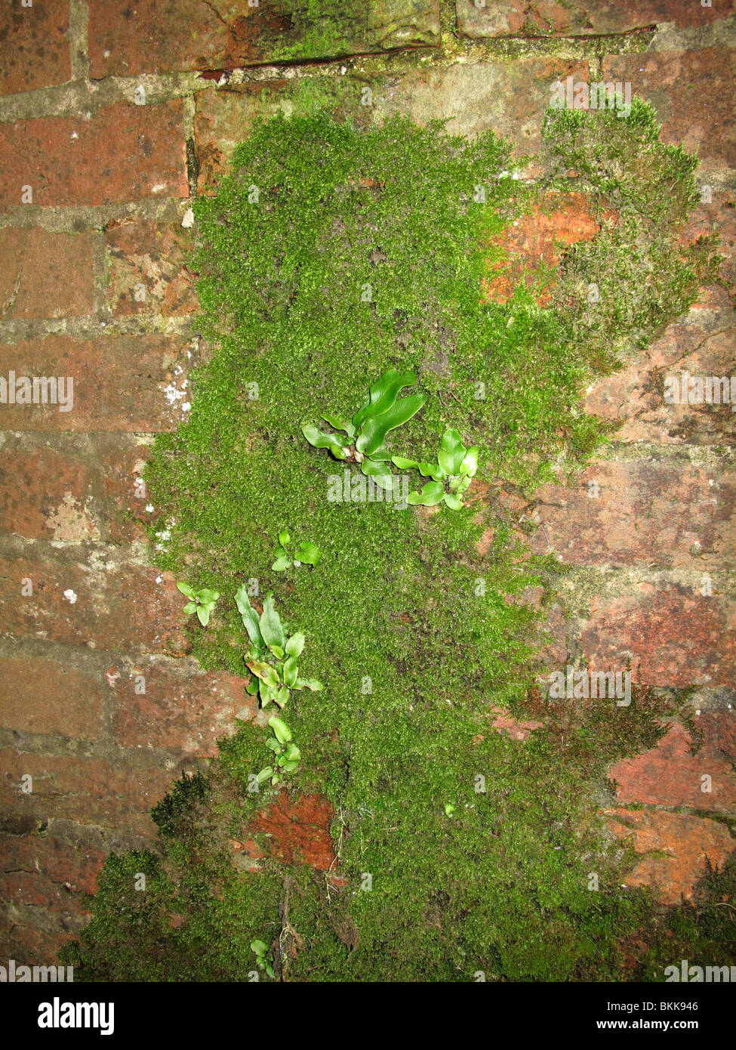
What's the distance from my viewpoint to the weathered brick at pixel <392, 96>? 36.3 cm
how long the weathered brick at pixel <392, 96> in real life 22.6 cm
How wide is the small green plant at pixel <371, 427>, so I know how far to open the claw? 6.4 cm
